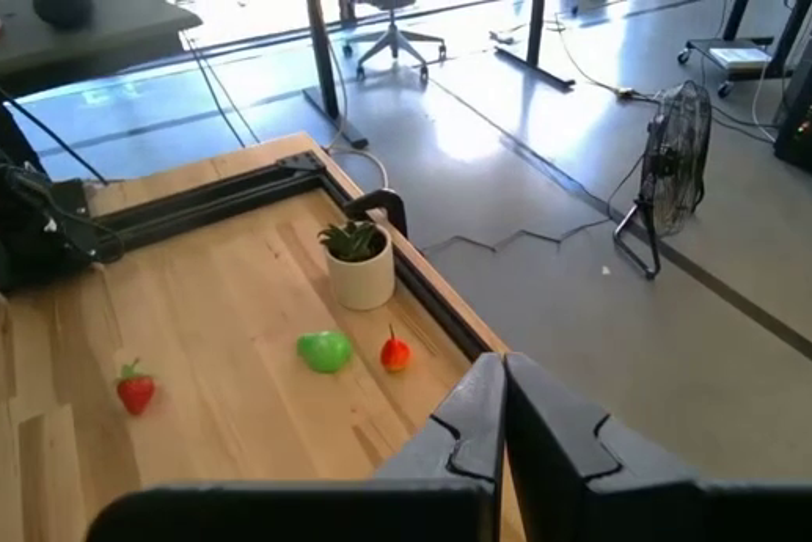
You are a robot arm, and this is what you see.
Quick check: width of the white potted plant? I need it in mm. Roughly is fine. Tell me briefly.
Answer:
Best guess: 72 millimeters.
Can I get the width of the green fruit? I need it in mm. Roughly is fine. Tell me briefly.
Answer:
I'd put it at 55 millimeters.
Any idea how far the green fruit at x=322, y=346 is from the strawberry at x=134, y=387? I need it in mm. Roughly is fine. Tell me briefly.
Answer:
Best guess: 181 millimeters.
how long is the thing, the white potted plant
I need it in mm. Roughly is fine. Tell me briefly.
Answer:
101 millimeters.
